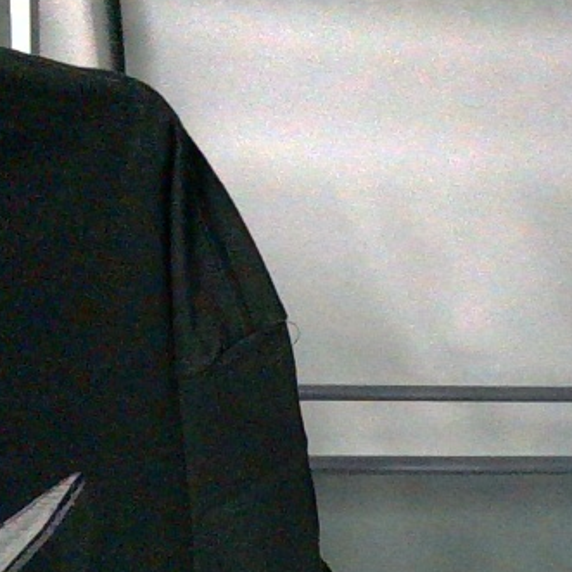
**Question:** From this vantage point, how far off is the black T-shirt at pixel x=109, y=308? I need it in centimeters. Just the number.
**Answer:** 31

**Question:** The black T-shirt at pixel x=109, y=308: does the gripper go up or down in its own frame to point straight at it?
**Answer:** down

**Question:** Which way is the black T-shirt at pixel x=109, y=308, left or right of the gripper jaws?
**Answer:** left

